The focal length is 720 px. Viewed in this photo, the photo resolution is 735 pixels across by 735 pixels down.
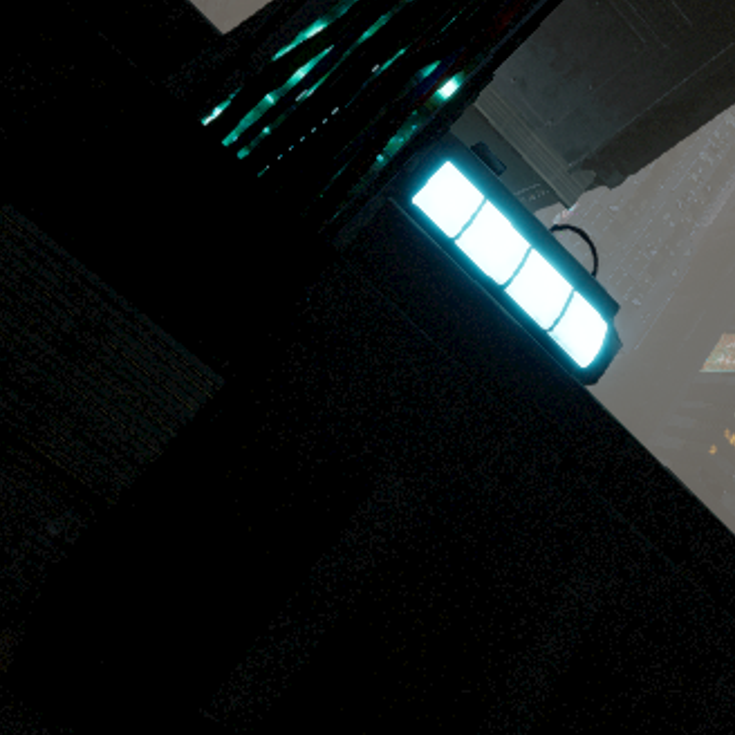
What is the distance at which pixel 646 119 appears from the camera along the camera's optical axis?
1149 cm

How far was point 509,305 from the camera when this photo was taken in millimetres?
3019

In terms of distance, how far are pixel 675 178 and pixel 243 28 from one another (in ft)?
256

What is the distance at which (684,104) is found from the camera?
36.6 ft

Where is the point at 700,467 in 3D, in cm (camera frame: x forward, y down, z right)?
(7220, 1044, 3513)

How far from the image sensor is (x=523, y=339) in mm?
3033

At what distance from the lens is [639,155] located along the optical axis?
12.1 m

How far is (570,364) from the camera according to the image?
3101 mm

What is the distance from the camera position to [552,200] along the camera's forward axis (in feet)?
49.7

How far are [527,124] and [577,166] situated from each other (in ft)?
3.93

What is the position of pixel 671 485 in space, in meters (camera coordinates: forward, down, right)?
(3.25, 0.55, 1.43)

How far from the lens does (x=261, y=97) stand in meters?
2.24

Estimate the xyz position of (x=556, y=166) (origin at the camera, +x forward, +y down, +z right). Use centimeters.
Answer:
(1259, -374, 353)

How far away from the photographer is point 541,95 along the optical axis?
1198 cm

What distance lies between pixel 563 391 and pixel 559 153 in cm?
1066
